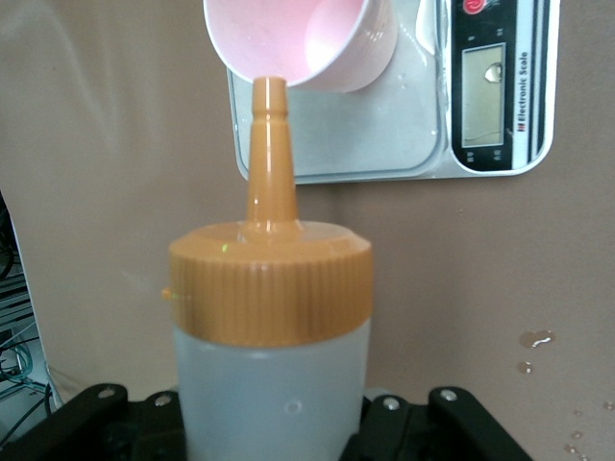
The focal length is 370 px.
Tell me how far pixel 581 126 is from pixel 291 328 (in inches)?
8.72

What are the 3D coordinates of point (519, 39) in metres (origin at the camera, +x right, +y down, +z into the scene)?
(0.113, -0.104, 0.198)

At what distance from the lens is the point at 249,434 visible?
82mm

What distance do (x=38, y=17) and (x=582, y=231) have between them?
537mm

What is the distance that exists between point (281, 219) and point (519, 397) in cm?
24.6

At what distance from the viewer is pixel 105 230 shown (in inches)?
16.49

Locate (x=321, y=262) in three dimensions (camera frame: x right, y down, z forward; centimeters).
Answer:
(0.3, 0.8, 9.3)

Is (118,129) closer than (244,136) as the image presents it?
No

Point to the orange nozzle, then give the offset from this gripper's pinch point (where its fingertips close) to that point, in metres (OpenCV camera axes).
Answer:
(269,143), offset (-0.002, -0.087, -0.048)

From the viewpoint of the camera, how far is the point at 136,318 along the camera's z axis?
16.80 inches

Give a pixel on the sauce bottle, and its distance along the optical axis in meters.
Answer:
(273, 385), 0.081 meters

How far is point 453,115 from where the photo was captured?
21.9 centimetres

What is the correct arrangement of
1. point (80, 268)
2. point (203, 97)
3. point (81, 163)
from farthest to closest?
point (80, 268) > point (81, 163) > point (203, 97)

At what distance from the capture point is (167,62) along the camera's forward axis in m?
0.33

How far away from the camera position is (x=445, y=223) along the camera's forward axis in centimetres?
25.5

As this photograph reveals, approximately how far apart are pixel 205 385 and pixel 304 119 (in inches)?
7.68

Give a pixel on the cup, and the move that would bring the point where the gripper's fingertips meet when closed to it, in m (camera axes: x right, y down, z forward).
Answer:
[317,43], offset (0.015, -0.176, 0.063)

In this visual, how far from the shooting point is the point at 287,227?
106mm

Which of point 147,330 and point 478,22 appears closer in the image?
point 478,22

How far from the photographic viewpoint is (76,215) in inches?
17.25
